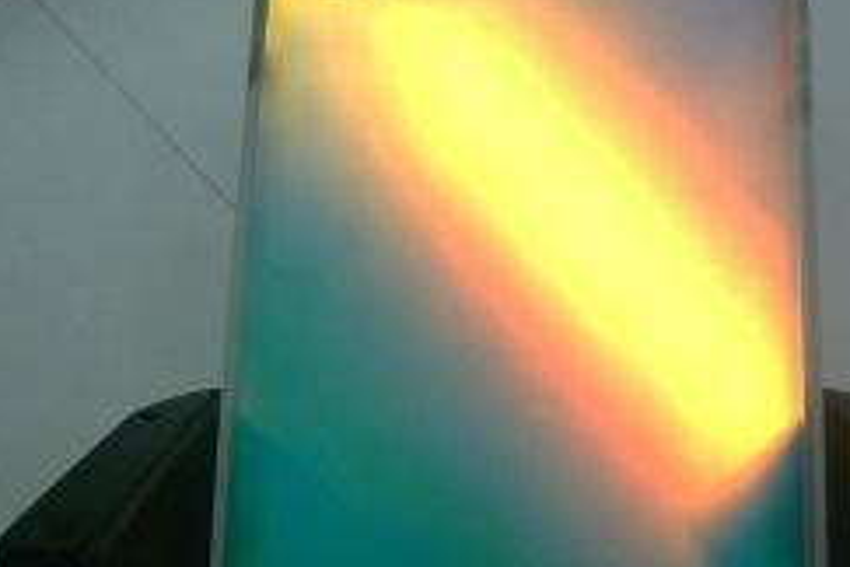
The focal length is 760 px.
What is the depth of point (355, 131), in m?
0.085
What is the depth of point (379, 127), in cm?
8.5
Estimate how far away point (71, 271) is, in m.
0.211
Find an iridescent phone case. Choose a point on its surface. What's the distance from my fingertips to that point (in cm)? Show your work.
Where the fingertips would meet: at (503, 442), depth ≈ 11.2 cm
Iridescent phone case: at (515, 418), depth ≈ 8.1 cm
Forward = object depth - fingertip depth = 8.1 - 11.2 = -3.1 cm
Right of the fingertips ≈ -0.1 cm
Down from the fingertips ≈ -0.4 cm
Straight-line distance = sqrt(forward^2 + right^2 + down^2) = sqrt((-3.1)^2 + (-0.1)^2 + (-0.4)^2) = 3.1 cm
